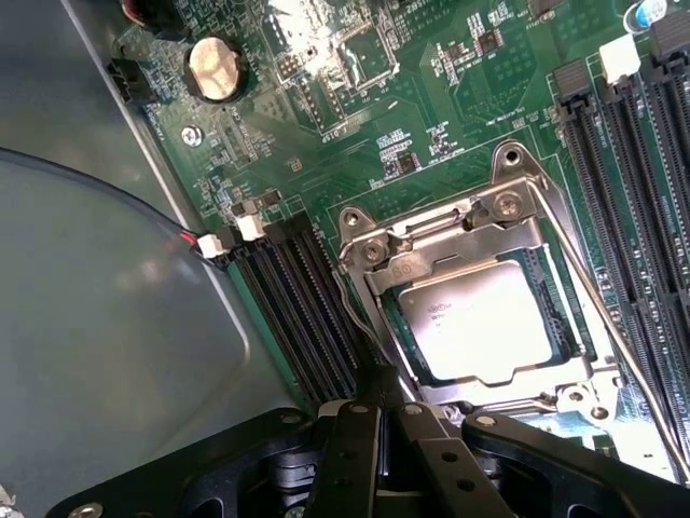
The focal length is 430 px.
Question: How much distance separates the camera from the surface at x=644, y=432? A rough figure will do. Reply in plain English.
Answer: From where the picture was taken, the surface at x=644, y=432 is about 6 inches away.

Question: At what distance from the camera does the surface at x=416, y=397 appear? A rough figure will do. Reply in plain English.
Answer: The camera is separated from the surface at x=416, y=397 by 7 inches.

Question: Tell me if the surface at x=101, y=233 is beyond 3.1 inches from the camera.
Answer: yes

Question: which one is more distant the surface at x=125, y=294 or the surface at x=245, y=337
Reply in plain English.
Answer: Comparing how far the surface at x=125, y=294 and the surface at x=245, y=337 are from the camera, the farther is the surface at x=245, y=337.

